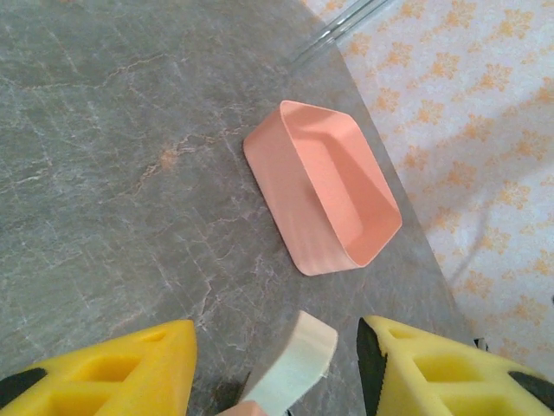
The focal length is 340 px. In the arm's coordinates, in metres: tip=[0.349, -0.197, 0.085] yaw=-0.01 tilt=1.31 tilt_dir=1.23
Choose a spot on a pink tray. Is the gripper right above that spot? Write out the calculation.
Pink tray: pixel (294, 195)
Spot straight below the gripper: (130, 378)
Offset right in the image ≈ 0.070 m
Offset up in the image ≈ 0.126 m
Image right, in the arm's axes = (cos(yaw), sin(yaw)) = (cos(-0.01), sin(-0.01)) = (1.000, -0.010)
Image up, in the arm's axes = (-sin(yaw), cos(yaw)) = (0.010, 1.000)
Move = offset right × image right + offset up × image up = 0.070 × (1.000, -0.010) + 0.126 × (0.010, 1.000) = (0.071, 0.125) m
New position = tip + move = (0.349, -0.197) + (0.071, 0.125) = (0.420, -0.072) m
Length of the move = √(0.071² + 0.125²) = 0.144 m
Lined up (within 0.02 m)? 0.144 ≥ 0.02, so no
